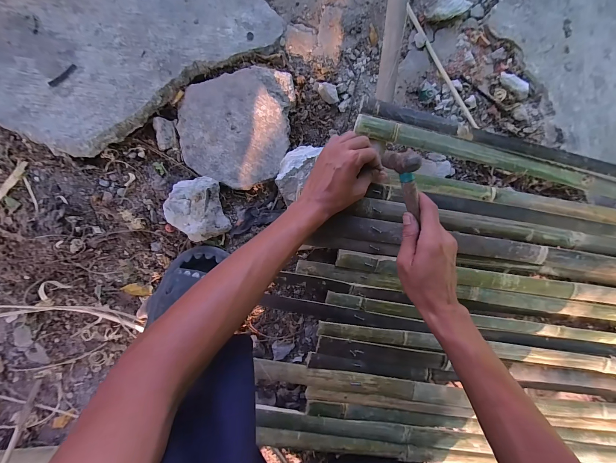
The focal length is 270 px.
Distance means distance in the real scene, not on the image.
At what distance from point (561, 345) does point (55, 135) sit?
0.94 metres

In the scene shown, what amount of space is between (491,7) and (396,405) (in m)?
0.79

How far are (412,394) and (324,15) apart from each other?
2.370ft

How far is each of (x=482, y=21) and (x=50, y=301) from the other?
963 mm

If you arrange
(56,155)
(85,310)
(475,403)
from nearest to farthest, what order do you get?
1. (475,403)
2. (56,155)
3. (85,310)

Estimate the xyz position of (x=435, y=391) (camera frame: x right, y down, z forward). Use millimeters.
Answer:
(231, 289, 484)

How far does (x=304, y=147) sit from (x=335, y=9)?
0.954ft

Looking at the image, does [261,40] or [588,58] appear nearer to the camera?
[261,40]

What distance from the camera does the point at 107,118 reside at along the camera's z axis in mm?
422

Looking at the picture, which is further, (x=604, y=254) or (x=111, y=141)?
(x=604, y=254)

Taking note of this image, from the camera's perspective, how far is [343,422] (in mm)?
477

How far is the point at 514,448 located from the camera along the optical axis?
0.29 m

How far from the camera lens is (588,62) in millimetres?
549

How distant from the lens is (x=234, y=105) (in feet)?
1.53

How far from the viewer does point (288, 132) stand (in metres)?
0.47

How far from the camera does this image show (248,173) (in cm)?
46.8

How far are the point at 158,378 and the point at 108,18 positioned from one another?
575 millimetres

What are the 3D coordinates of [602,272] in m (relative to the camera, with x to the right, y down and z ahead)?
(0.548, 0.077, 0.497)

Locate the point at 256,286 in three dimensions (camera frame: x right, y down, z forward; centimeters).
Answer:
(-5.6, 6.0, 29.2)

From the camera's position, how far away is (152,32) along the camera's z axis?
17.96 inches

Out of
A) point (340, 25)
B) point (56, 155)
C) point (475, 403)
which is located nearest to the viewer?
point (475, 403)

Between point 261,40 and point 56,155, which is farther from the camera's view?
point 261,40

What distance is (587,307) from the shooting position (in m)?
0.49
